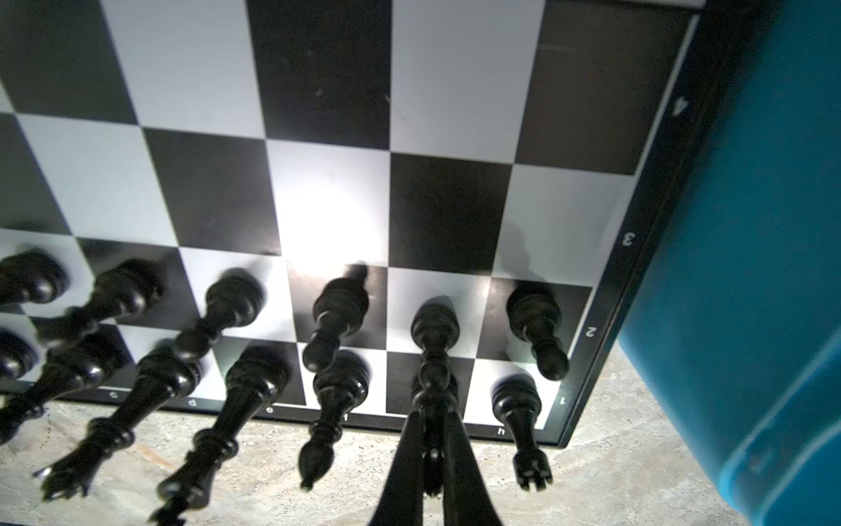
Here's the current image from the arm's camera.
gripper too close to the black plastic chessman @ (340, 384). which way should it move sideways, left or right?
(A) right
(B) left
A
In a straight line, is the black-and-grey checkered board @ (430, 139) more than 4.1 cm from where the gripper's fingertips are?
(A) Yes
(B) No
A
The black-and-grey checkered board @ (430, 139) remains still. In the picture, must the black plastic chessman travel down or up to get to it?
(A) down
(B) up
B
